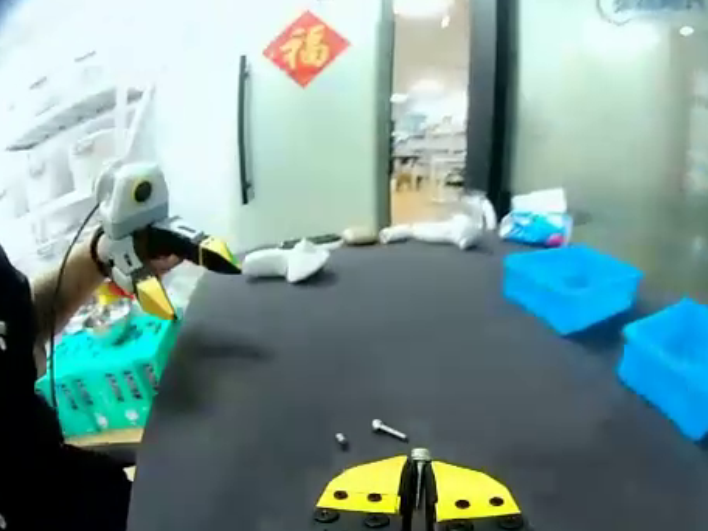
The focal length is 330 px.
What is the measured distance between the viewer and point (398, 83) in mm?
1501

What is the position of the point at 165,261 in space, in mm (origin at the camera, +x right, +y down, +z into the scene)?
(-219, -11, 335)

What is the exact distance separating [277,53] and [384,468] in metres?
1.804

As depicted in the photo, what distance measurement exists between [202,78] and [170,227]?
1569mm

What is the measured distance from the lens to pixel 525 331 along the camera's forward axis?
0.306 metres

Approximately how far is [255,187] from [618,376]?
1709 millimetres

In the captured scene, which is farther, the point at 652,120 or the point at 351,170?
the point at 351,170

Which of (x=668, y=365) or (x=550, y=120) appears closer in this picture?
(x=668, y=365)

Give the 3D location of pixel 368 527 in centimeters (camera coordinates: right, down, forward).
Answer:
(0.0, 5.9, 5.8)

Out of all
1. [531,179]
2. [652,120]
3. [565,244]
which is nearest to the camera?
[652,120]

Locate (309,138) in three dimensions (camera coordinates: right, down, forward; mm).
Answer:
(-246, -646, 1595)

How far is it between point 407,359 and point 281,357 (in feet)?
0.391

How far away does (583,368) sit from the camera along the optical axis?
0.772ft

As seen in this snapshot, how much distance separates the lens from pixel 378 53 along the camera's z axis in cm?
146.2

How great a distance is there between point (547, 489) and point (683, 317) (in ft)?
0.892

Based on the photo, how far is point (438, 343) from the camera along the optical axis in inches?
11.82

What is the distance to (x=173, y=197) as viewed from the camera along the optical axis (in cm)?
161.7

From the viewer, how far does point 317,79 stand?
1482mm

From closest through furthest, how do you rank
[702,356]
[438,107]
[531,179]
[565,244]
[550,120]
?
[702,356], [565,244], [550,120], [531,179], [438,107]

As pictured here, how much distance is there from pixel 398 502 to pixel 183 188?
1879 millimetres

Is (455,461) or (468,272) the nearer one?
(455,461)

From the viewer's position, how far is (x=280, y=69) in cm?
144.1

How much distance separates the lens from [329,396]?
24.5 cm
